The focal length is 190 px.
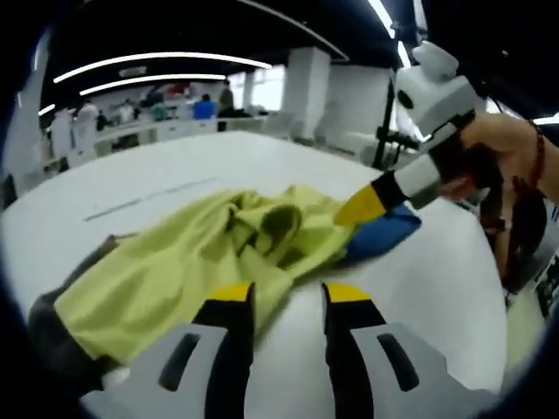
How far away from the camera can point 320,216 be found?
0.593 feet

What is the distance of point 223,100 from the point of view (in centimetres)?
379.9

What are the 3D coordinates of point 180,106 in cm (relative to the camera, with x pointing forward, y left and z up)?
(212.8, 156.5, 144.4)

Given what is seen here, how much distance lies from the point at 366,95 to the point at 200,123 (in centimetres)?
387.7

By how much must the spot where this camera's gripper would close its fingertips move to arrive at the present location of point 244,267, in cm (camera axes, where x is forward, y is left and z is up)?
(1.6, 3.1, 0.0)

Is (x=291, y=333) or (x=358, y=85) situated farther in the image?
(x=358, y=85)

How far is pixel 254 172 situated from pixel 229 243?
0.271 m

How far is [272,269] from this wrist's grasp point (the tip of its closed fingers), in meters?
0.023

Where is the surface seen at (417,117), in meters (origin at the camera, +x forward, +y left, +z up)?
(0.128, -0.123, 0.082)

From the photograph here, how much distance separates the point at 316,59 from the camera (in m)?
3.293

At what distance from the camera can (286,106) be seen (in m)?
4.107

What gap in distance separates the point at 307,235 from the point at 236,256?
0.215 ft

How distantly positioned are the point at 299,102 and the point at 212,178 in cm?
419.6

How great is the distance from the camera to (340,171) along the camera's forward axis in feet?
1.546

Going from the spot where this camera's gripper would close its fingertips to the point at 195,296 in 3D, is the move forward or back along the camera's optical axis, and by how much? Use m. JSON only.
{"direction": "back", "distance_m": 0.022}

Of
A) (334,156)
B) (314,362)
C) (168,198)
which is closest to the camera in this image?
(314,362)

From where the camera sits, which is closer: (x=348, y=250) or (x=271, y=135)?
(x=348, y=250)

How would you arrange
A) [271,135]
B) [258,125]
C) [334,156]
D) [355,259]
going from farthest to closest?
[258,125]
[271,135]
[334,156]
[355,259]

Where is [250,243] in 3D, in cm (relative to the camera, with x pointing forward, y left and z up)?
(15.7, 3.2, -3.4)

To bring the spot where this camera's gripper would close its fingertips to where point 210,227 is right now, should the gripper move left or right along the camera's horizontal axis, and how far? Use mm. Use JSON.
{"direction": "left", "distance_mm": 61}

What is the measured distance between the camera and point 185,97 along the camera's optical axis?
4.411 m

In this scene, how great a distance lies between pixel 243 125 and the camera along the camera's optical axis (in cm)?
287.6

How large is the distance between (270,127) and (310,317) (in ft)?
8.004

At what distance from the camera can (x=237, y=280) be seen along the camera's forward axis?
0.391 ft

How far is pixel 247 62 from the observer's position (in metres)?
4.160

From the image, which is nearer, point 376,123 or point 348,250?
point 348,250

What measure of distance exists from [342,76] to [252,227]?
17.259 ft
